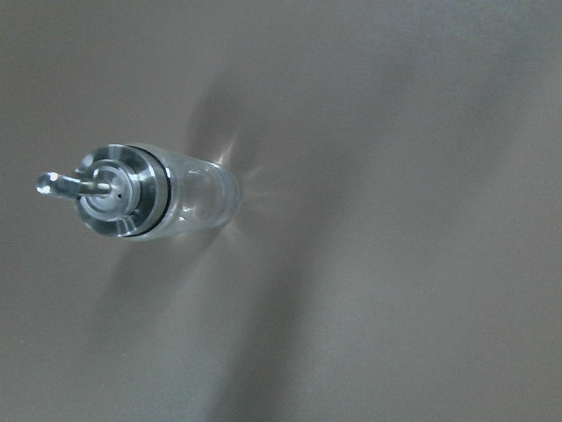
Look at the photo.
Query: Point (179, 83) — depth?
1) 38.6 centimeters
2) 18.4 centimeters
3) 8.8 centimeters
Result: 1
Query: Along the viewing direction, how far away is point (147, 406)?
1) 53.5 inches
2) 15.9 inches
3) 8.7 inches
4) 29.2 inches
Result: 2
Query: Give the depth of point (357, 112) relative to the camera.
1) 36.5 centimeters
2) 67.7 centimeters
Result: 1
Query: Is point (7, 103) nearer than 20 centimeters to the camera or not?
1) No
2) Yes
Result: 1
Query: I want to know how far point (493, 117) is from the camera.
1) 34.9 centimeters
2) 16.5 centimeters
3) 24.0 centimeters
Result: 1
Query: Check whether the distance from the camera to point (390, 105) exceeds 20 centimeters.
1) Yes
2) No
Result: 1
